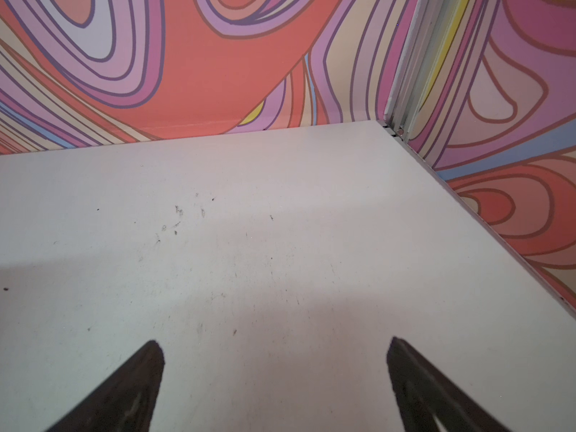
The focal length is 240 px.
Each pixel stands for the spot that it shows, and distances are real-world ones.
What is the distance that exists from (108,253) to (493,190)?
432 mm

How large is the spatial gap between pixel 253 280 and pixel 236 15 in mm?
323

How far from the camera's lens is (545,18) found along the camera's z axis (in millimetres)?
243

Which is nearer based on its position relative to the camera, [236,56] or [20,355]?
[20,355]

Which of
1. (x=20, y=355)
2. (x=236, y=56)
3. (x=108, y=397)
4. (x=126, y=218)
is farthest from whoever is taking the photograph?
(x=236, y=56)

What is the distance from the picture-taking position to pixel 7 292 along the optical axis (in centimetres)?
18.3

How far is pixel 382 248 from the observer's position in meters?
0.230

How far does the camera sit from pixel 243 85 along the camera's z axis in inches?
14.55

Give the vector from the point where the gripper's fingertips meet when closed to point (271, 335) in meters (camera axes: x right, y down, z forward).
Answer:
(-0.005, 0.030, 0.078)

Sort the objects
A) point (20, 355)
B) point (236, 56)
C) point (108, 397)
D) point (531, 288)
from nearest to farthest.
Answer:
point (108, 397), point (20, 355), point (531, 288), point (236, 56)

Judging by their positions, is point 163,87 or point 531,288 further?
point 163,87

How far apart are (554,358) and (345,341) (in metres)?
0.137

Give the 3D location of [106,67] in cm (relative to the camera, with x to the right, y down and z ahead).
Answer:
(-25.2, -19.3, 31.8)

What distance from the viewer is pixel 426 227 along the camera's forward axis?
25.0cm

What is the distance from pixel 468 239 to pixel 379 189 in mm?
94

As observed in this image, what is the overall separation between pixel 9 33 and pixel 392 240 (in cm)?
50.5

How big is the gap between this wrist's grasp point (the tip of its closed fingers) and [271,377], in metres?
0.077

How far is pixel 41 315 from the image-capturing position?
0.172 meters

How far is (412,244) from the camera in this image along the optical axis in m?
0.235

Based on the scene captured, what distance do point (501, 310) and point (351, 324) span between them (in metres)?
0.116

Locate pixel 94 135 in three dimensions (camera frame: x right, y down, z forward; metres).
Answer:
(-0.310, -0.121, 0.365)

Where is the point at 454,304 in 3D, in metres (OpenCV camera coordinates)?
(0.128, 0.064, 0.196)

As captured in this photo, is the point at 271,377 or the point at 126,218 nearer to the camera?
the point at 271,377

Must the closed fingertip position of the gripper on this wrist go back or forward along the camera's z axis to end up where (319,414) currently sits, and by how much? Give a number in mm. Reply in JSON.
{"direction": "forward", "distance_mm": 50}

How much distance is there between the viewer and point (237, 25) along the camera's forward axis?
1.057 ft

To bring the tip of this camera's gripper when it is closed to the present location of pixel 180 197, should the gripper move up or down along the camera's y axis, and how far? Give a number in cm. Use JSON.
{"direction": "up", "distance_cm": 7.0}

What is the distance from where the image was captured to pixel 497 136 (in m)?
0.299
